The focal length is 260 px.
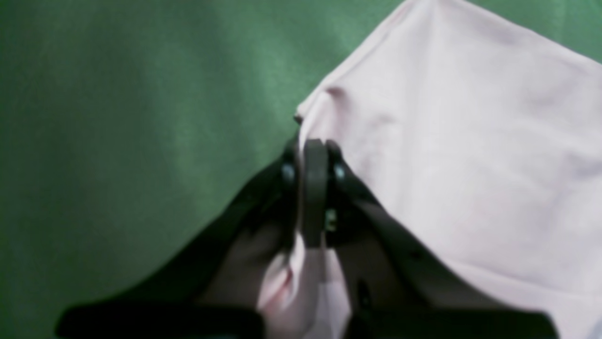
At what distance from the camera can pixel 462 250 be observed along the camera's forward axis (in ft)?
0.392

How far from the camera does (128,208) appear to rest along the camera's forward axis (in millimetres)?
117

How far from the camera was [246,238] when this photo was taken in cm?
7.0

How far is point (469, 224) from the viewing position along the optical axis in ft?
0.395

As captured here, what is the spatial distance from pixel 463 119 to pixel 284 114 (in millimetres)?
89

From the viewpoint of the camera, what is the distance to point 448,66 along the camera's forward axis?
12.9 cm

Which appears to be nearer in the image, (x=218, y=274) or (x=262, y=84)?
(x=218, y=274)

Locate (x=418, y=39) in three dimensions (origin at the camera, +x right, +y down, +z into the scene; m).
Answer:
(0.058, -0.068, 0.130)

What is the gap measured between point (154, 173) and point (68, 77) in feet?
0.207

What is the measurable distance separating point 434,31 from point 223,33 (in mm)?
108

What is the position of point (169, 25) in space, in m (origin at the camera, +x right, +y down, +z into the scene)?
(-0.067, -0.072, 0.124)

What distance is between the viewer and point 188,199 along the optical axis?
4.68 inches

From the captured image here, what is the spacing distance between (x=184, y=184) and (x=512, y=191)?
0.513ft

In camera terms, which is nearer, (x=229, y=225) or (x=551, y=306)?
(x=229, y=225)

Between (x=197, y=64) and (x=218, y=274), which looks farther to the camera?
(x=197, y=64)

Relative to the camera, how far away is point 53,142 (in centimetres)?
11.8

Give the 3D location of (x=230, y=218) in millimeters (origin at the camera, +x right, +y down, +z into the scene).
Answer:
(-21, 13, 72)

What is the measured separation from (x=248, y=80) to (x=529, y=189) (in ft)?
0.483

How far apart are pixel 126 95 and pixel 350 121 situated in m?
0.107

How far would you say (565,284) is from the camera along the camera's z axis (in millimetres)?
119

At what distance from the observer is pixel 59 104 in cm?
12.0
